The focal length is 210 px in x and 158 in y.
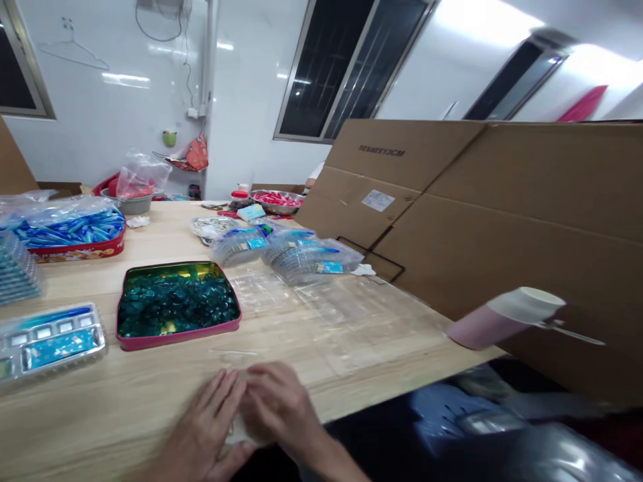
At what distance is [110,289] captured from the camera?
1.178ft

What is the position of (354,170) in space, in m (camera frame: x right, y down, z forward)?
(0.098, -0.321, 0.850)

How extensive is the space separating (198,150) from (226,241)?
1447mm

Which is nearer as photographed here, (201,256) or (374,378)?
(374,378)

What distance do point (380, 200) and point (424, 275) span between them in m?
0.31

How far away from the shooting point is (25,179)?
0.46 metres

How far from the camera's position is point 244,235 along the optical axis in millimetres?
592

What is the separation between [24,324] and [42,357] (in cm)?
6.8

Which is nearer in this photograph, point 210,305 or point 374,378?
point 210,305

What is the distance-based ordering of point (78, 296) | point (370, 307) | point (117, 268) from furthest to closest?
1. point (370, 307)
2. point (117, 268)
3. point (78, 296)

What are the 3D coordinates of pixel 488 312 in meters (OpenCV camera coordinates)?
(0.311, 0.198, 0.635)

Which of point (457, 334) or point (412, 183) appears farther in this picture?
point (412, 183)

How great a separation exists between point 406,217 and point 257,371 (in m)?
0.65

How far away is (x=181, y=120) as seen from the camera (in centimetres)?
135.7

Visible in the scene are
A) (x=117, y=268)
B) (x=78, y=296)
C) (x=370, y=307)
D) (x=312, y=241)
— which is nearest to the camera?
(x=78, y=296)

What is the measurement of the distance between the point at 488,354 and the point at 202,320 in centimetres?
64.3

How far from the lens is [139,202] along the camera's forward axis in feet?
2.29

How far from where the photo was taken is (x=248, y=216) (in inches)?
37.14

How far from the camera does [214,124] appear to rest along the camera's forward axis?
4.562 feet

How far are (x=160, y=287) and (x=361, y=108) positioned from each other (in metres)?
3.15

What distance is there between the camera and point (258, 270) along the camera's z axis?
0.64 m

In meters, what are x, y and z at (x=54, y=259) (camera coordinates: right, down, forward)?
(-0.718, 0.073, 0.343)

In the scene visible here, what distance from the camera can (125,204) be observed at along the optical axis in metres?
0.62
